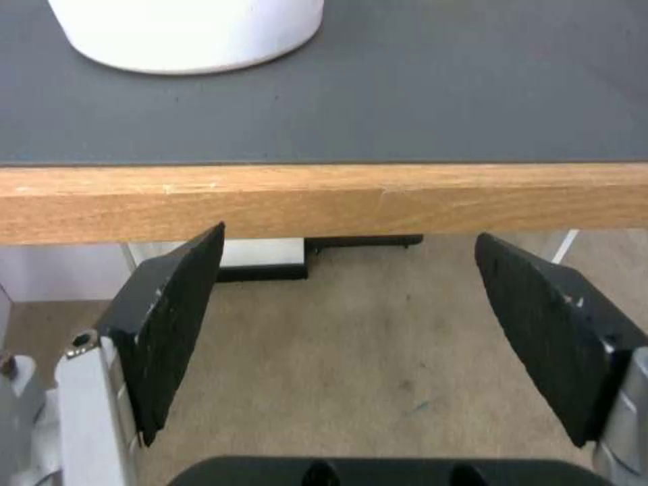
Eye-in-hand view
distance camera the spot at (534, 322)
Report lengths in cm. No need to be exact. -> 9 cm
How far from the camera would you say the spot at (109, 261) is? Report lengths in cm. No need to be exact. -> 100 cm
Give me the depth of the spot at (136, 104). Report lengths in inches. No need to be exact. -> 7 in
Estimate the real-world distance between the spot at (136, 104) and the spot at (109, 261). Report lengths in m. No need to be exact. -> 1.00 m
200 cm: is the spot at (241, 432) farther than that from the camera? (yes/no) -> No
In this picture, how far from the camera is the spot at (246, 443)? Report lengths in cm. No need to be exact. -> 83 cm
